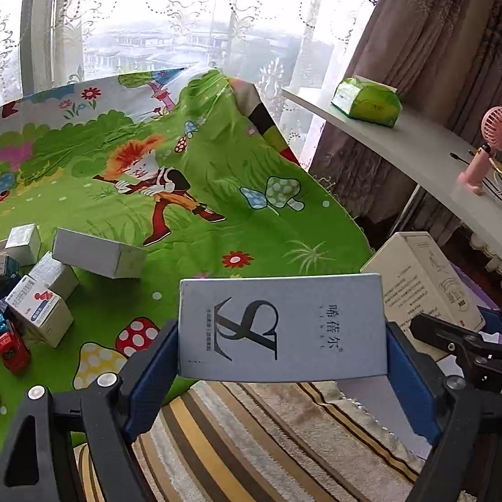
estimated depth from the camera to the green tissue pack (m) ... 0.51
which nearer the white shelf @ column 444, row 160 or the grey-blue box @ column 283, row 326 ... grey-blue box
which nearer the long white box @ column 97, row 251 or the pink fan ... long white box
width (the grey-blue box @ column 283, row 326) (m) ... 0.04
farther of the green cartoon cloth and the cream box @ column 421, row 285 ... green cartoon cloth
